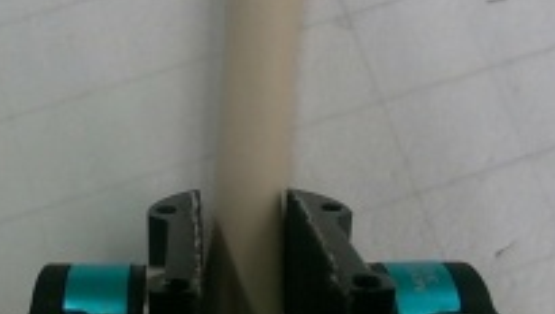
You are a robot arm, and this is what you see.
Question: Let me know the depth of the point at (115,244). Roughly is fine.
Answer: 4 in

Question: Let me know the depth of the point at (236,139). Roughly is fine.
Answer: 4 in

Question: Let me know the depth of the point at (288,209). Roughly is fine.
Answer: 4 in

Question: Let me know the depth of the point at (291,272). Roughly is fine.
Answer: 4 in

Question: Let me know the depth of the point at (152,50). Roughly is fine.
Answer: 5 in

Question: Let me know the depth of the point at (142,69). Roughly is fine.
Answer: 5 in

